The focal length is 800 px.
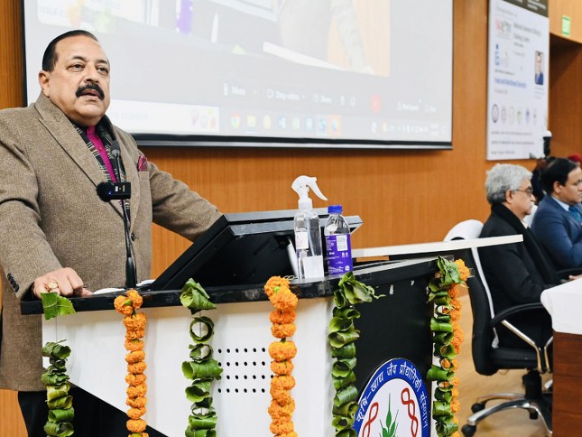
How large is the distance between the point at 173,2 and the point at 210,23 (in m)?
0.28

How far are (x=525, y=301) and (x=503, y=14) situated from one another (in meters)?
4.74

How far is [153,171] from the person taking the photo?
231 cm

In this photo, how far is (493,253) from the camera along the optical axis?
145 inches

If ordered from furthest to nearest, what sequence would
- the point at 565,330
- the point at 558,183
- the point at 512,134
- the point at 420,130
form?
1. the point at 512,134
2. the point at 420,130
3. the point at 558,183
4. the point at 565,330

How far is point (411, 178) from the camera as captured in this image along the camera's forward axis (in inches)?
244

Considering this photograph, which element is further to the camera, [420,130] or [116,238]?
[420,130]

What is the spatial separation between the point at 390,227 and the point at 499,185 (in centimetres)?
206

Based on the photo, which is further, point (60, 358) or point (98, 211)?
point (98, 211)

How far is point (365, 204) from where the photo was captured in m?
5.67

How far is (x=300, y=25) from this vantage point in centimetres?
479

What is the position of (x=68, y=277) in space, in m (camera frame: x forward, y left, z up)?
(1.68, 0.46, -0.12)

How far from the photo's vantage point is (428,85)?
6190mm

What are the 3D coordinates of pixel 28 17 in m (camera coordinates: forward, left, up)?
(3.23, 1.04, 0.80)

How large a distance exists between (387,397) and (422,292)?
0.28 meters

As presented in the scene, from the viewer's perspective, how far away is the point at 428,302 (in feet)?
6.13

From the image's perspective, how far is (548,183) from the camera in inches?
178

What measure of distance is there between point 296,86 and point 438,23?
7.00ft

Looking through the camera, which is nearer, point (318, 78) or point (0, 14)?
point (0, 14)

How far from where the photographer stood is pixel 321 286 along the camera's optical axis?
1.46 metres

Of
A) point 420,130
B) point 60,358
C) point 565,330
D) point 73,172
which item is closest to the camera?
point 60,358

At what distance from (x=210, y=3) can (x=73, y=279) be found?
274 centimetres

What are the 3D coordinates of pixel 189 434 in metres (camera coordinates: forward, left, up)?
(1.57, 0.20, -0.42)
